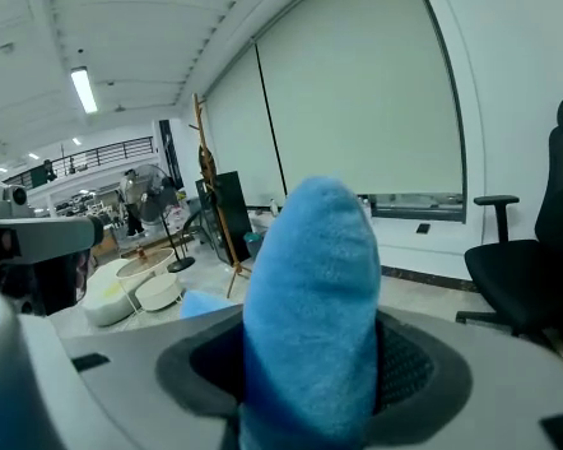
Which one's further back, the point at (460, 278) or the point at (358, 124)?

The point at (358, 124).

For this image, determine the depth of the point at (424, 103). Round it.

85 cm.

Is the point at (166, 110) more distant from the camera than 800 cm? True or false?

False.

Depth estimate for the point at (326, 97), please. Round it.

135 cm.

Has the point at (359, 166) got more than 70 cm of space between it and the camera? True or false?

True.

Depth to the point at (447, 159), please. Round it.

87 cm.

